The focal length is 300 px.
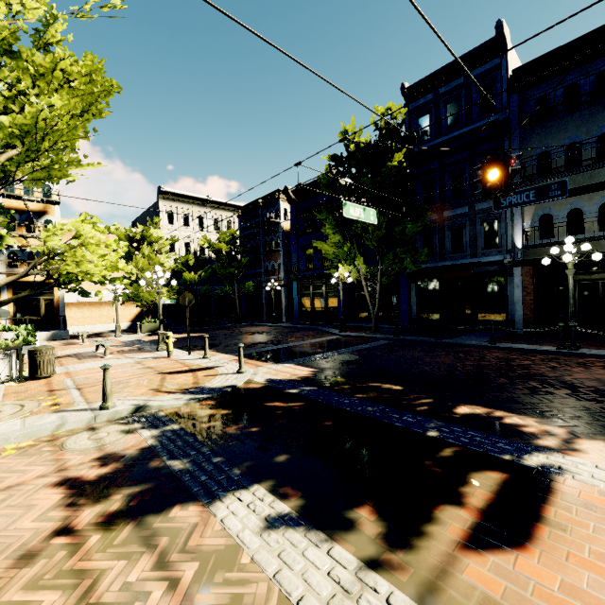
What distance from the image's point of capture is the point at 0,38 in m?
4.56

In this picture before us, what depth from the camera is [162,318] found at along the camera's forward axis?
13133 millimetres

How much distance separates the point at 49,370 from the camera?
8875 mm

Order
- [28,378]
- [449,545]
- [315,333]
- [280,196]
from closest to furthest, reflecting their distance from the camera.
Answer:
[449,545] → [28,378] → [315,333] → [280,196]

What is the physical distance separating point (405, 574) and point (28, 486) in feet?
14.3

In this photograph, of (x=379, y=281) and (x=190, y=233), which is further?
(x=190, y=233)

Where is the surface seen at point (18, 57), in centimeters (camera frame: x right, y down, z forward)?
(-456, -393, 485)

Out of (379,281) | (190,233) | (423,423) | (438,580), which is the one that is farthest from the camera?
(190,233)

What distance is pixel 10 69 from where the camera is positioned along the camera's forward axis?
4898 mm

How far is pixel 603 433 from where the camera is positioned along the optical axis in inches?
175

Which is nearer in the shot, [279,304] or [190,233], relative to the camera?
[279,304]

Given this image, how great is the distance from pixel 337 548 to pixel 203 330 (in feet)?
73.8

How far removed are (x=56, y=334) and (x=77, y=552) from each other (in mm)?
22672

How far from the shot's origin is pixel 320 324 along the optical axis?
23000mm

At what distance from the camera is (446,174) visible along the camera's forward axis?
17016 millimetres

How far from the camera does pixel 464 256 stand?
1617cm

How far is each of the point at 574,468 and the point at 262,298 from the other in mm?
27616

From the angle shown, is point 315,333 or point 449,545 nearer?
point 449,545

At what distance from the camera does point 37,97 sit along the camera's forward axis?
17.8ft

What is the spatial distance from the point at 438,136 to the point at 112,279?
17756 mm

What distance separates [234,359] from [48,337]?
54.7 ft

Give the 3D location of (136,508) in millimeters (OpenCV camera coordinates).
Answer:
(-1770, 2193, 3227)

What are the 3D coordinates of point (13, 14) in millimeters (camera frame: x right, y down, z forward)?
(-4938, -4921, 5172)
